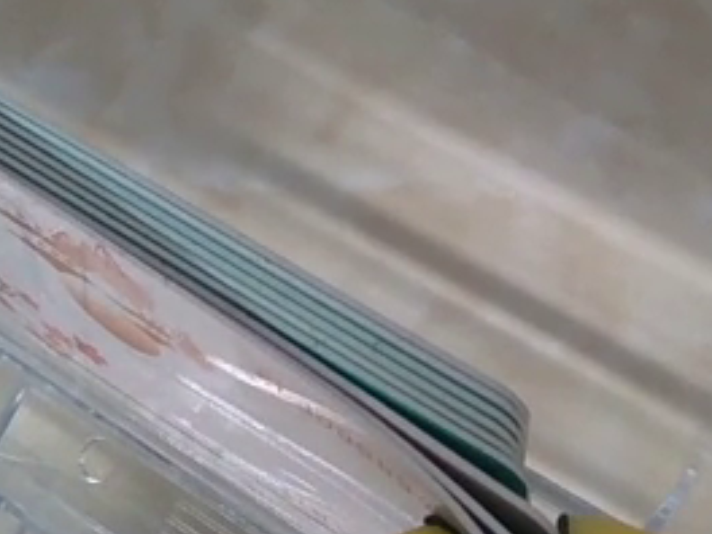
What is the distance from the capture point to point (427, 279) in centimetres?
21.1

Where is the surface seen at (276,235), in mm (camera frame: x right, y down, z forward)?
(-16, -7, 223)

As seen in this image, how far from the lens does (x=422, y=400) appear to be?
9.0 cm

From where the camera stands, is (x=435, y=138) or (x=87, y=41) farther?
(x=87, y=41)

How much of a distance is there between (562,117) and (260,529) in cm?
9.9

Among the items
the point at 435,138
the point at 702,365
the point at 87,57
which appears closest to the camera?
the point at 702,365

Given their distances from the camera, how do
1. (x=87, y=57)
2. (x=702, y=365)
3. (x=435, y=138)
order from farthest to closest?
(x=87, y=57), (x=435, y=138), (x=702, y=365)

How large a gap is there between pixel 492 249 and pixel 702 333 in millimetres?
43

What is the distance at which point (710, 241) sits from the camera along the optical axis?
19.2 centimetres

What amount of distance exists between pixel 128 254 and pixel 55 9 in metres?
0.17

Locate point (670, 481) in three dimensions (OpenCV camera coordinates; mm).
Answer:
(57, 39, 190)

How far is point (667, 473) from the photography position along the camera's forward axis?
19.0 centimetres

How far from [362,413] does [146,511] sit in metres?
0.14

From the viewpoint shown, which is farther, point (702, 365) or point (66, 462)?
point (66, 462)

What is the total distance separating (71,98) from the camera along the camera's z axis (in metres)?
0.24

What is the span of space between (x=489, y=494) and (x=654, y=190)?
12.3 centimetres

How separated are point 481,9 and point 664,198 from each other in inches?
2.15

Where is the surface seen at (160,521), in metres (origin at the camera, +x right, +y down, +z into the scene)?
(-0.038, 0.050, 0.222)

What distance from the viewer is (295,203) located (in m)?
0.22

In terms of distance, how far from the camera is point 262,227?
8.85 inches

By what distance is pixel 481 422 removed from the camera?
0.293 feet

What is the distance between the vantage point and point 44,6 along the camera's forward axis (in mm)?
251
